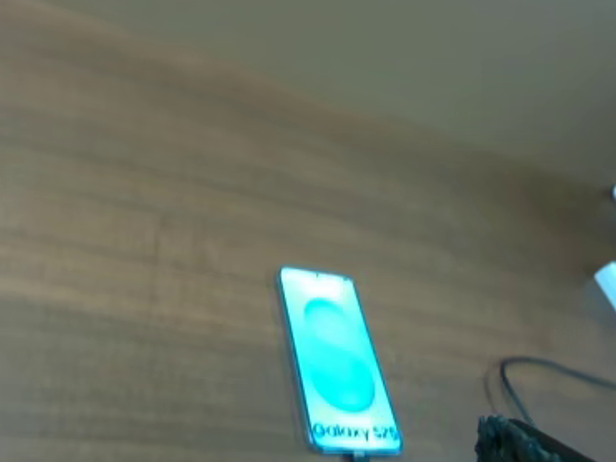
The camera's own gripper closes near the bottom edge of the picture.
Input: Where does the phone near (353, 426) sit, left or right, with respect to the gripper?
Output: right
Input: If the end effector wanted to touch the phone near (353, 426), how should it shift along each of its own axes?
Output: right 7.7 cm / down 18.6 cm / forward 19.7 cm
